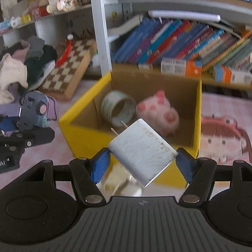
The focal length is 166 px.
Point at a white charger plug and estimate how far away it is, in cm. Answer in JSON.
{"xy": [143, 152], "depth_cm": 13.1}
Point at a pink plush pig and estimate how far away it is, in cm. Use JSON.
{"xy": [158, 112], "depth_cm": 36.7}
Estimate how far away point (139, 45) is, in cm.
60.3
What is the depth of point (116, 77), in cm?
42.8
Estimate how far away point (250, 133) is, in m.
0.376
